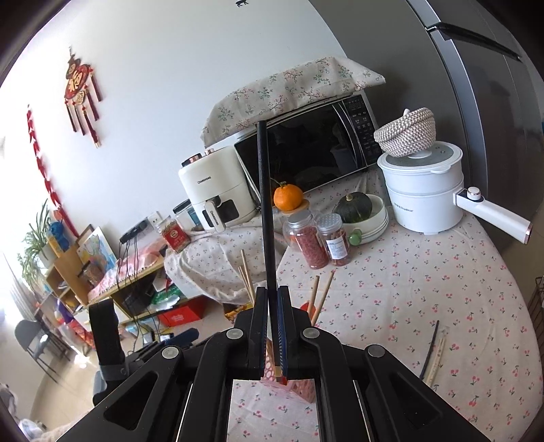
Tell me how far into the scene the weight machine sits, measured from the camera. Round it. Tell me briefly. I can't answer that: there isn't a weight machine in the photo.
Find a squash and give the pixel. <357, 207>
